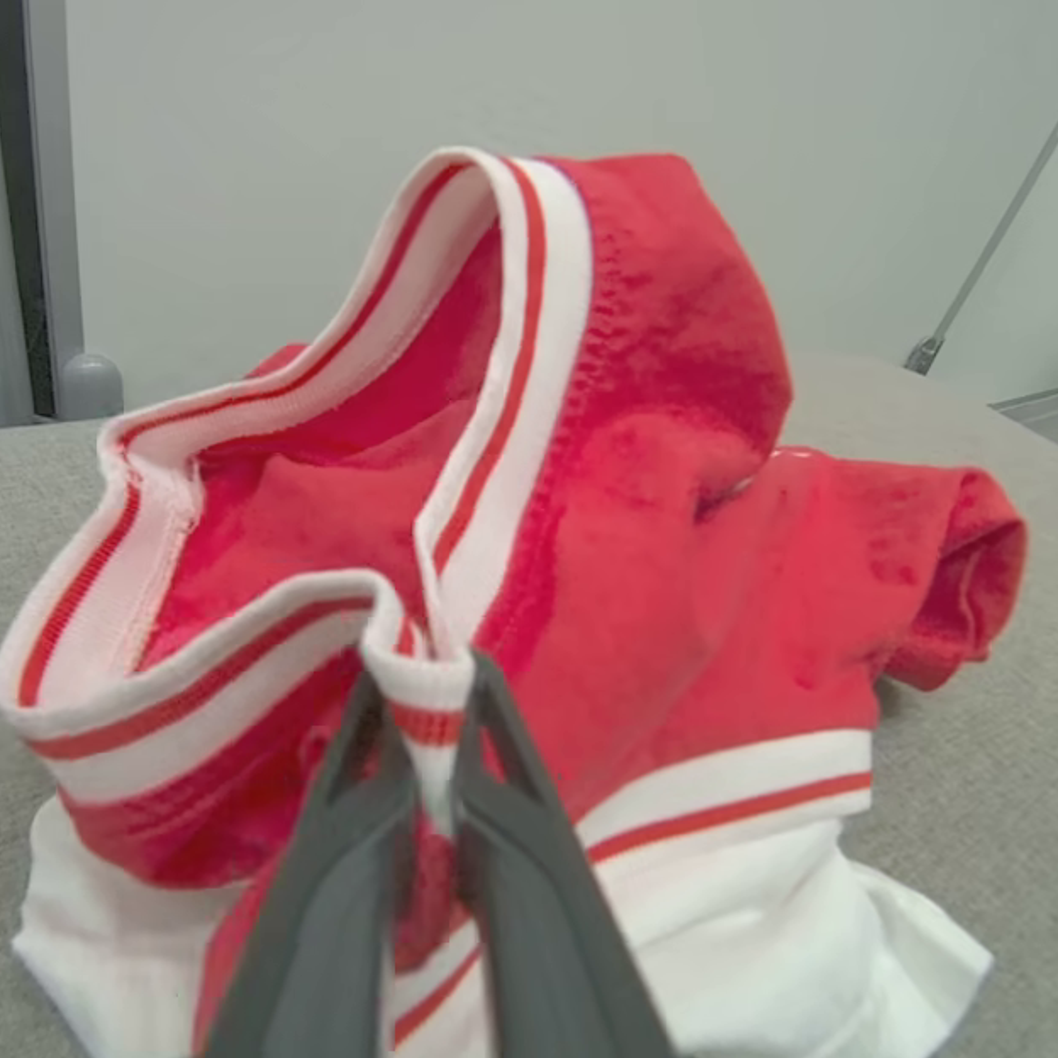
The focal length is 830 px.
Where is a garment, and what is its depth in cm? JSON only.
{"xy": [490, 477], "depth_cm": 12.4}
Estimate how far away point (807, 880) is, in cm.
15.3
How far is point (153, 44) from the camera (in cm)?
45.9
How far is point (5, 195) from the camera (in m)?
0.48
